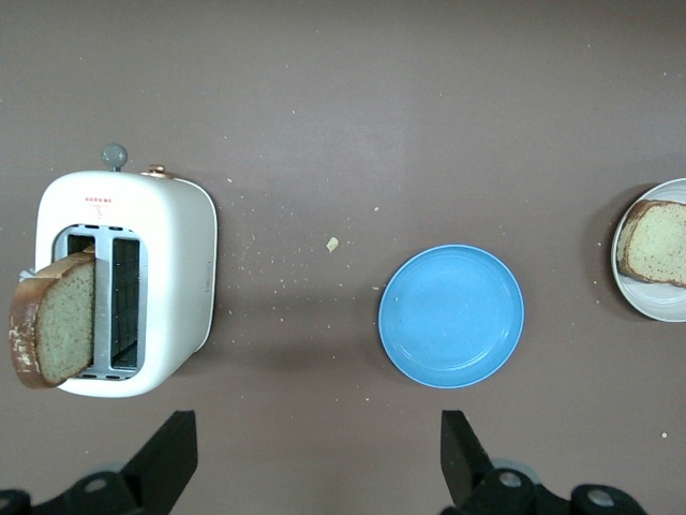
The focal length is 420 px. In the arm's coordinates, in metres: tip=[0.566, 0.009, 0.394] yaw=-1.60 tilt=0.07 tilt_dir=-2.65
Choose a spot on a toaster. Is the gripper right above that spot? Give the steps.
Toaster: pixel (148, 222)
Where the gripper would land: (328, 263)
Gap right in the image ≈ -0.166 m
Gap up in the image ≈ 0.068 m
Image right, in the arm's axes = (cos(yaw), sin(yaw)) = (cos(-1.60), sin(-1.60)) = (-0.029, -1.000)
Image up, in the arm's axes = (-sin(yaw), cos(yaw)) = (1.000, -0.029)
Move = gap right × image right + gap up × image up = -0.166 × (-0.029, -1.000) + 0.068 × (1.000, -0.029) = (0.073, 0.164) m
New position = tip + move = (0.566, 0.009) + (0.073, 0.164) = (0.639, 0.173) m
Length of the move = √(0.073² + 0.164²) = 0.180 m
Lined up (within 0.02 m)? 0.180 ≥ 0.02, so no
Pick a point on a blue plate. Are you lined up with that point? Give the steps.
Blue plate: pixel (451, 311)
Where the gripper would land: (328, 263)
Gap right in the image ≈ 0.168 m
Gap up in the image ≈ -0.070 m
Image right, in the arm's axes = (cos(yaw), sin(yaw)) = (cos(-1.60), sin(-1.60)) = (-0.029, -1.000)
Image up, in the arm's axes = (-sin(yaw), cos(yaw)) = (1.000, -0.029)
Move = gap right × image right + gap up × image up = 0.168 × (-0.029, -1.000) + (-0.070) × (1.000, -0.029) = (-0.075, -0.166) m
New position = tip + move = (0.566, 0.009) + (-0.075, -0.166) = (0.491, -0.157) m
Length of the move = √((-0.075)² + (-0.166)²) = 0.182 m
Lined up (within 0.02 m)? 0.182 ≥ 0.02, so no
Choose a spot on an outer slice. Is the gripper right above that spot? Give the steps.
Outer slice: pixel (50, 313)
Where the gripper would land: (328, 263)
Gap right in the image ≈ -0.228 m
Gap up in the image ≈ -0.003 m
Image right, in the arm's axes = (cos(yaw), sin(yaw)) = (cos(-1.60), sin(-1.60)) = (-0.029, -1.000)
Image up, in the arm's axes = (-sin(yaw), cos(yaw)) = (1.000, -0.029)
Move = gap right × image right + gap up × image up = -0.228 × (-0.029, -1.000) + (-0.003) × (1.000, -0.029) = (0.004, 0.228) m
New position = tip + move = (0.566, 0.009) + (0.004, 0.228) = (0.570, 0.237) m
Length of the move = √(0.004² + 0.228²) = 0.228 m
Lined up (within 0.02 m)? 0.228 ≥ 0.02, so no
